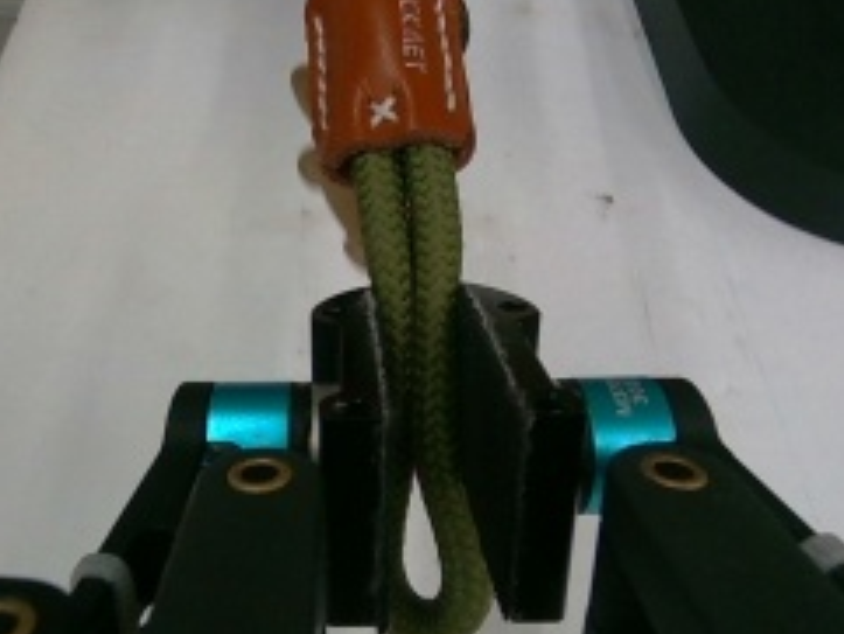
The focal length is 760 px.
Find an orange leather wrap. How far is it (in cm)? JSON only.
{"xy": [383, 8], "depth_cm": 9.2}
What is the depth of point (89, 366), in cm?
24.8
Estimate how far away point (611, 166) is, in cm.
31.2
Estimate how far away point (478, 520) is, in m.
0.085
